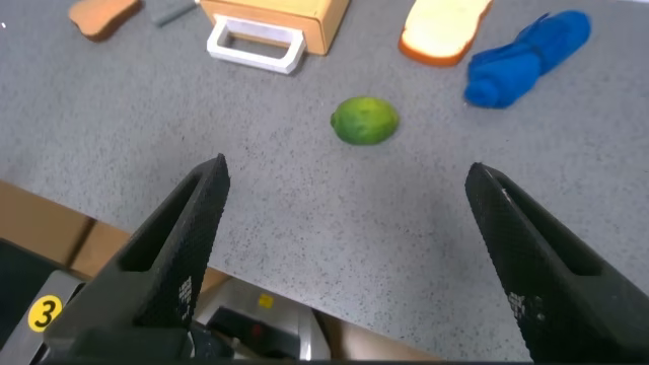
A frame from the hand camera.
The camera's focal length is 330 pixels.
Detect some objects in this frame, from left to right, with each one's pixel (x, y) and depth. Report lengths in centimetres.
1. green lime: [359, 120]; 40.8 cm
2. bread slice: [435, 32]; 47.4 cm
3. blue cloth: [497, 77]; 40.4 cm

